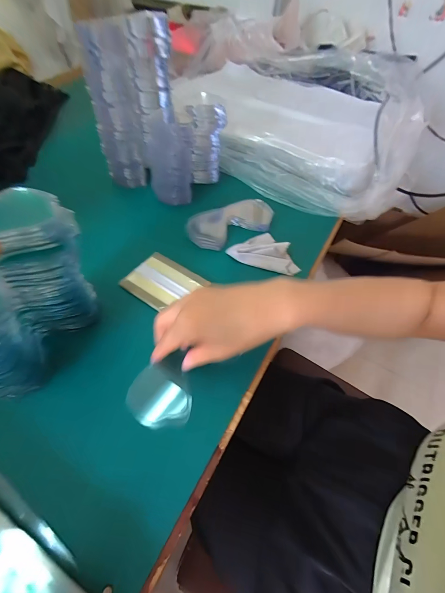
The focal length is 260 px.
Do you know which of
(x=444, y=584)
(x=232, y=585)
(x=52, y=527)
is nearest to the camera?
(x=444, y=584)

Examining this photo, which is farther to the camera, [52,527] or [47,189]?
[47,189]

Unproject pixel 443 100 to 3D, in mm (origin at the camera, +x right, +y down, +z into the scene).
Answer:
(703, -624, 856)

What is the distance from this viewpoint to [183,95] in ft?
2.35

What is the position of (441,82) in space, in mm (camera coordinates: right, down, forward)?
(664, -649, 817)

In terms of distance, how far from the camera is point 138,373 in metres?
0.33

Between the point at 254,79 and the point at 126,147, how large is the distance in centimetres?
54.5

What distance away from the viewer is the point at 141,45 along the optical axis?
396 mm

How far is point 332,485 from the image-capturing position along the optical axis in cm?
30.2

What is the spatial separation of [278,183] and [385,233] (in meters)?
0.75

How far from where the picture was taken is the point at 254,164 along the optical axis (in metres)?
0.50

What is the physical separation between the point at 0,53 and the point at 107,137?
1.01 m

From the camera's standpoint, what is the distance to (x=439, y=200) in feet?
2.92

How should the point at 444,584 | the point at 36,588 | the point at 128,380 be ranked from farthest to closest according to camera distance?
the point at 128,380, the point at 36,588, the point at 444,584

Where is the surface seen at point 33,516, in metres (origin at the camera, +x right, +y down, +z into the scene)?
(-0.156, 0.182, 0.212)

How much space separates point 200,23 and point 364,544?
3.897ft

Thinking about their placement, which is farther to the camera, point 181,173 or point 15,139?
point 15,139

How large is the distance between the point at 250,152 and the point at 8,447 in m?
0.56

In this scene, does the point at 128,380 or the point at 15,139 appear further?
the point at 15,139

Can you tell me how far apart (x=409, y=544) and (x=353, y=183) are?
482 millimetres

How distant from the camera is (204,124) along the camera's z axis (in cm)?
43.3

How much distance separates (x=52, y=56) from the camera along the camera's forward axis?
1078 millimetres

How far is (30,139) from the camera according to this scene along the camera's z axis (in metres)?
0.62
